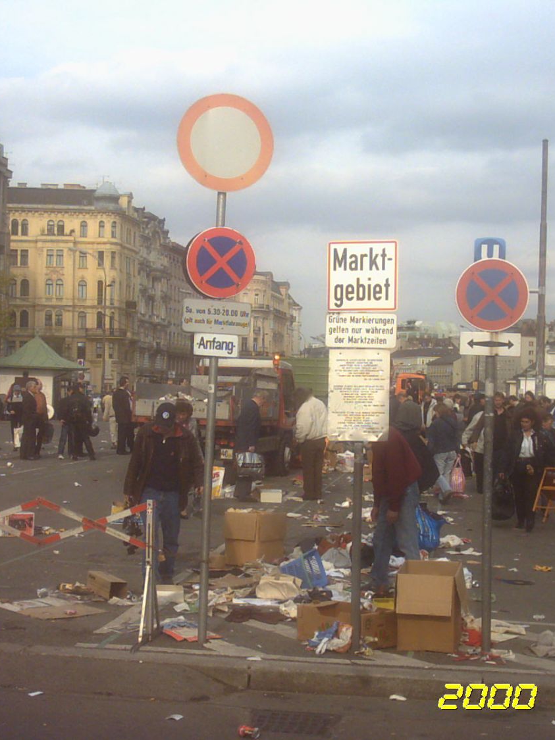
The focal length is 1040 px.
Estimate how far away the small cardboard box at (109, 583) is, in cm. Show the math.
Endpoints: (86, 581), (127, 591)
Actual size ~ 39.0 cm
Apparent size = sqrt((127 - 86)**2 + (591 - 581)**2) = 42 px
Distance = focal length * actual size / apparent size = 1040 * 39.0 / 42 = 965.7 cm
